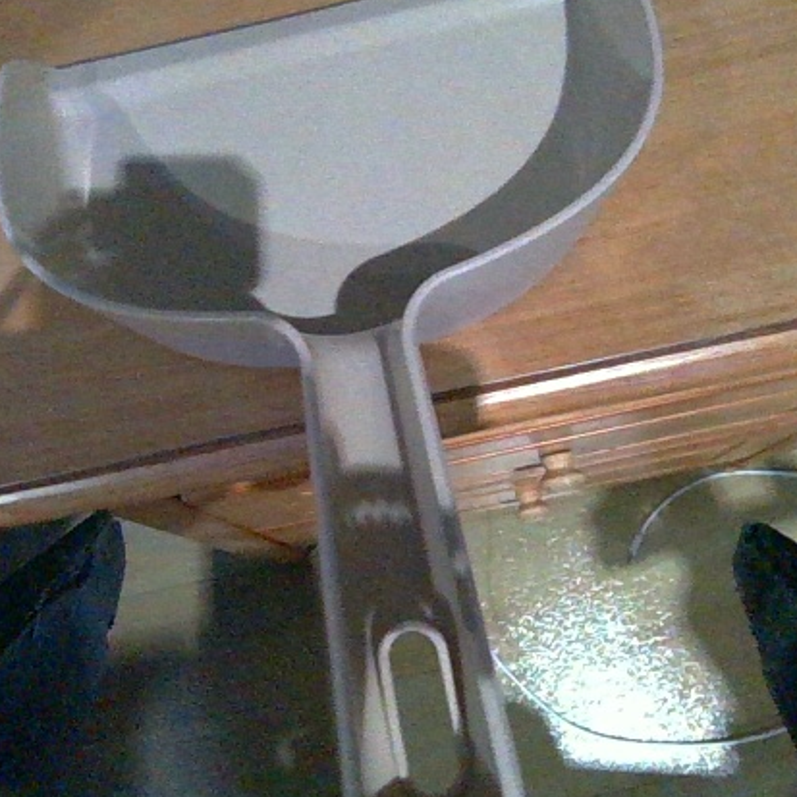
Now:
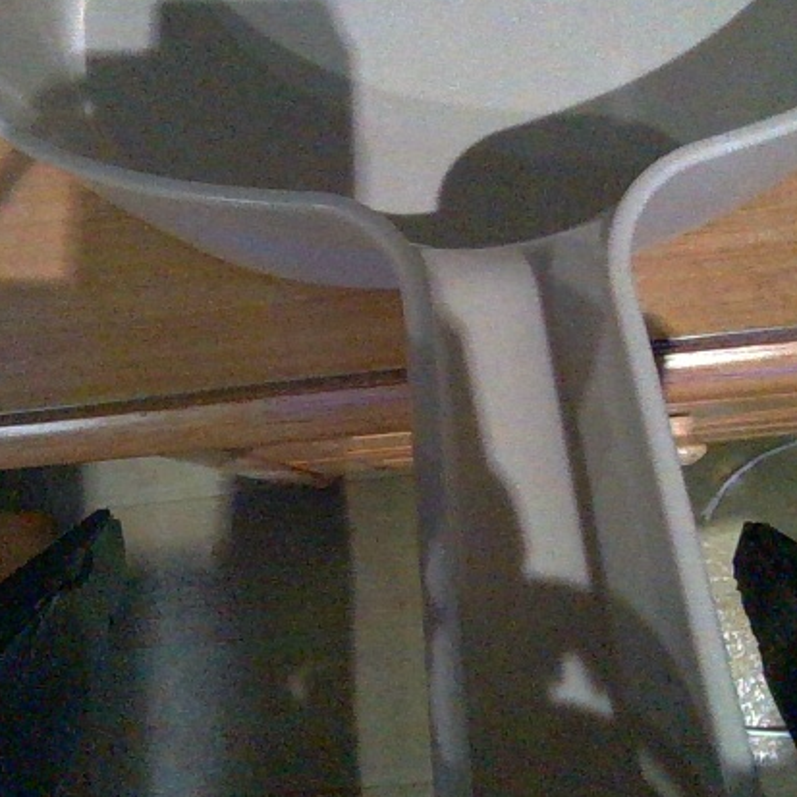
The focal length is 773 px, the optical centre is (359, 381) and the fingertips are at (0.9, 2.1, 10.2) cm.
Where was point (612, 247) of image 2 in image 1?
[403, 334]
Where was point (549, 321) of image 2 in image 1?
[387, 376]
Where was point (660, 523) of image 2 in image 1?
[433, 488]
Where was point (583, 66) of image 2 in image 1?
[421, 212]
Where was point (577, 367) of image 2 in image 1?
[401, 404]
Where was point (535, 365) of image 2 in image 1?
[378, 403]
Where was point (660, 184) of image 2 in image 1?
[429, 291]
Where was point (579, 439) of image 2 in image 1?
[402, 444]
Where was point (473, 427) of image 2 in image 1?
[341, 446]
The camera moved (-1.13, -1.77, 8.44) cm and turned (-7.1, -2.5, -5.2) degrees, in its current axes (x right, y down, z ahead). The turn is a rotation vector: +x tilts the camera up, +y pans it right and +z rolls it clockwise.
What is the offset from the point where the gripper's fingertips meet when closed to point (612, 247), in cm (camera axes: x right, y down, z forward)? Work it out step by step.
In image 1: (403, 334)
Lens distortion: small
With the camera's turn undone = (403, 334) rotated by (7.1, 2.5, 5.2) degrees = (446, 242)
Shift in x = 446 - 612 = -166 px
Pixels from centre = 446 - 359 = 87 px
Depth = (focal length · move right - pixels from centre · move ahead) / shift = (773 · (-1.13) - 87 · 8.44) / (-166) = (-873.49 - 734.28) / (-166) = -1607.77 / (-166) = 9.7 cm
Right of the camera = (x - centre x) · depth / focal length = (612 - 359) · 9.7 / 773 = 3.2 cm
Down from the camera = (y - centre y) · depth / focal length = (247 - 381) · 9.7 / 773 = -1.7 cm
Offset = (right, down, depth) - fingertips = (3.2, -1.7, 9.7) - (0.9, 2.1, 10.2) = (2.3, -3.8, -0.5) cm
Between the fingers? no
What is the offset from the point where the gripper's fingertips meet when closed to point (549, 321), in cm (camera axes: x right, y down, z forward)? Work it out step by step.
In image 1: (387, 376)
Lens distortion: small
With the camera's turn undone = (387, 376) rotated by (7.1, 2.5, 5.2) degrees = (426, 284)
Shift in x = 426 - 549 = -123 px
Pixels from centre = 426 - 359 = 67 px
Depth = (focal length · move right - pixels from centre · move ahead) / shift = (773 · (-1.13) - 67 · 8.44) / (-123) = (-873.49 - 565.48) / (-123) = -1438.97 / (-123) = 11.7 cm
Right of the camera = (x - centre x) · depth / focal length = (549 - 359) · 11.7 / 773 = 2.9 cm
Down from the camera = (y - centre y) · depth / focal length = (321 - 381) · 11.7 / 773 = -0.9 cm
Offset = (right, down, depth) - fingertips = (2.9, -0.9, 11.7) - (0.9, 2.1, 10.2) = (2.0, -3.0, 1.5) cm
Between the fingers? no
